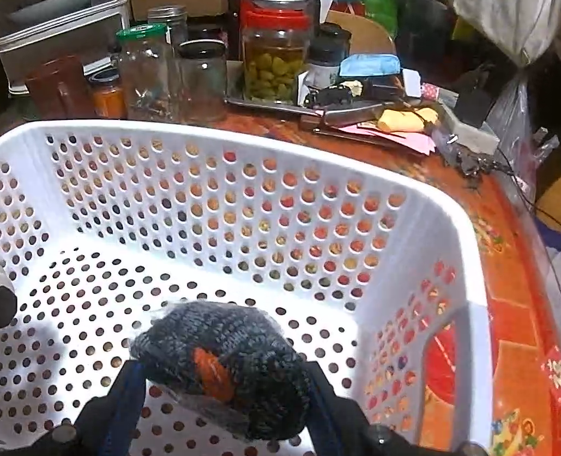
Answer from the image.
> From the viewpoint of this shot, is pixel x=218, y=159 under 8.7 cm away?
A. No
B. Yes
A. No
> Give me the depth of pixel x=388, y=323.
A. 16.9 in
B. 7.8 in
B. 7.8 in
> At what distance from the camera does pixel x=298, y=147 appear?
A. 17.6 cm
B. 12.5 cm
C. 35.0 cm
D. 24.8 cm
A. 17.6 cm
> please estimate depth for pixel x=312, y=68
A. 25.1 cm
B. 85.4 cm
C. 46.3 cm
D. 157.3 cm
C. 46.3 cm
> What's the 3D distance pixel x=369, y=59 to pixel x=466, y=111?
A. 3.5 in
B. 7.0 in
B. 7.0 in
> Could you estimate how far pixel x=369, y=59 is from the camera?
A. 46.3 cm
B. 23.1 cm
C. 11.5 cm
A. 46.3 cm
